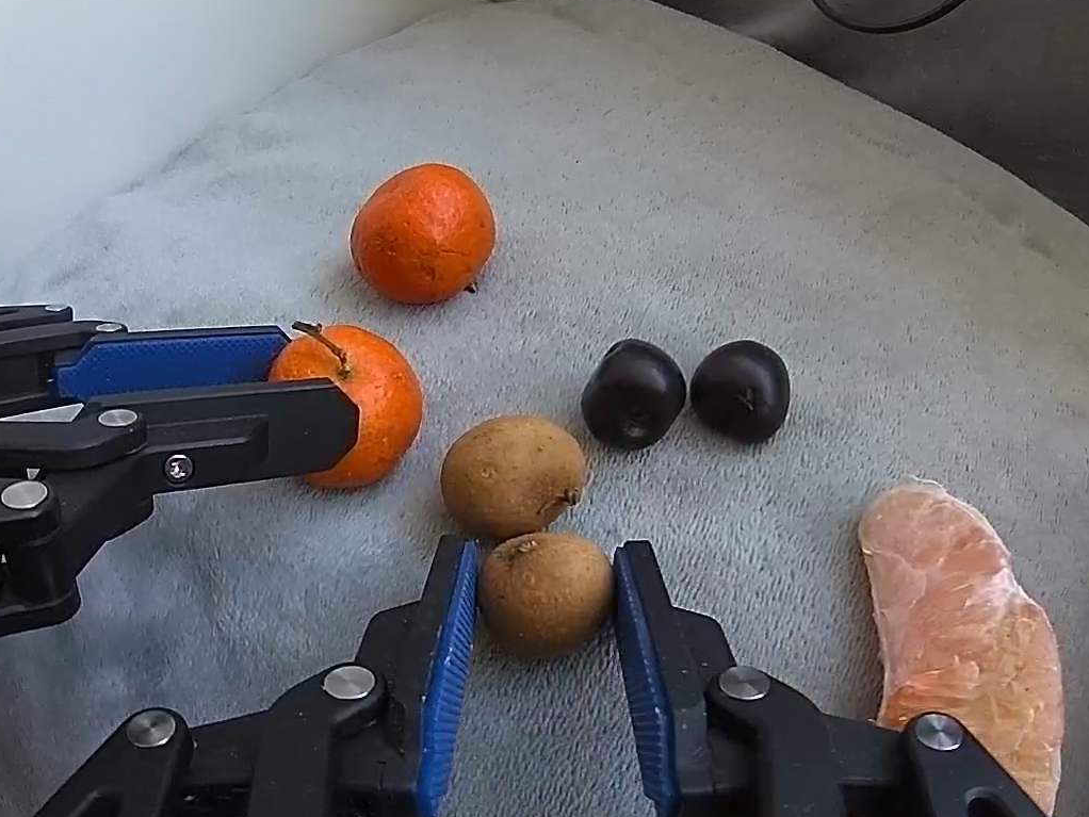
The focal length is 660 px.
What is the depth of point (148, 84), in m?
0.244
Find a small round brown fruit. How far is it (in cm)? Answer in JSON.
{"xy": [547, 587], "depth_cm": 10.9}
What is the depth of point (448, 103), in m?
0.249
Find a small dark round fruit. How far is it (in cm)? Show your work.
Pixel: (743, 390)
Opposite edges: (741, 341), (741, 440)
Span in the image = 440 - 341 = 99 px
Actual span ~ 2.3 cm
Depth = focal length * actual span / span in the image = 660 * 2.3 / 99 = 15.3 cm
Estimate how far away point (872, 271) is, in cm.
17.2
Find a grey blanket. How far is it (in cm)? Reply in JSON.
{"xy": [689, 193], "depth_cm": 19.8}
